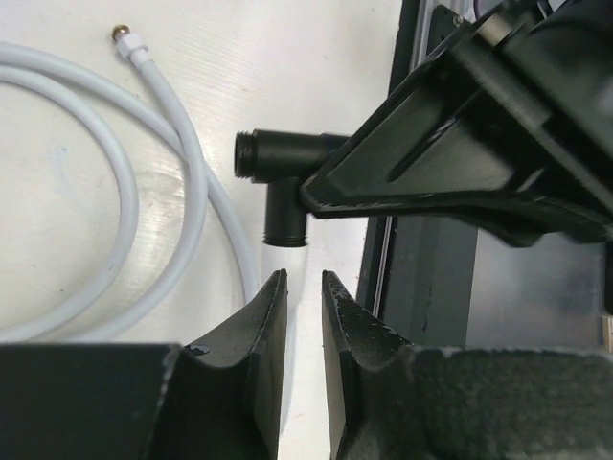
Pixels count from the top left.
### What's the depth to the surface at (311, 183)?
The surface at (311, 183) sits about 16.1cm away.

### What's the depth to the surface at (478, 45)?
The surface at (478, 45) sits about 14.7cm away.

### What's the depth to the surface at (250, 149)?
The surface at (250, 149) sits about 16.2cm away.

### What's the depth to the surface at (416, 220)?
The surface at (416, 220) sits about 45.7cm away.

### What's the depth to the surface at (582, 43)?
The surface at (582, 43) sits about 15.8cm away.

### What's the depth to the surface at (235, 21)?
The surface at (235, 21) sits about 38.5cm away.

